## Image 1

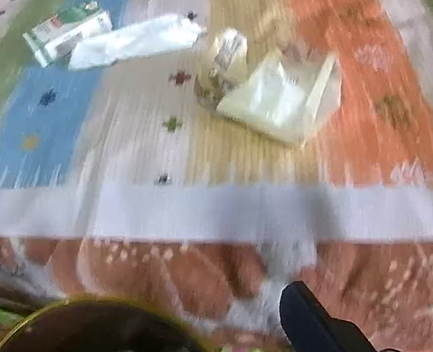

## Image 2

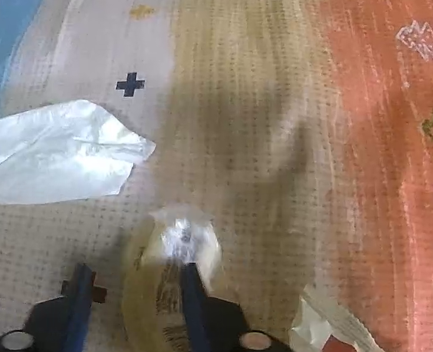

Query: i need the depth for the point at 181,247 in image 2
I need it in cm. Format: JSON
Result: {"estimate_cm": 14.0}
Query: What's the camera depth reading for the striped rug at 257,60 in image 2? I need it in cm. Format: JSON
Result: {"estimate_cm": 20.2}
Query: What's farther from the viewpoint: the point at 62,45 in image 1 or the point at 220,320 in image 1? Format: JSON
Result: {"estimate": "point at 62,45 in image 1"}
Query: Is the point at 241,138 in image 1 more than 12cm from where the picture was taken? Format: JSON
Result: {"estimate": true}
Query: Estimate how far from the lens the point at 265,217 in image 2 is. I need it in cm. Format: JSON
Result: {"estimate_cm": 16.5}
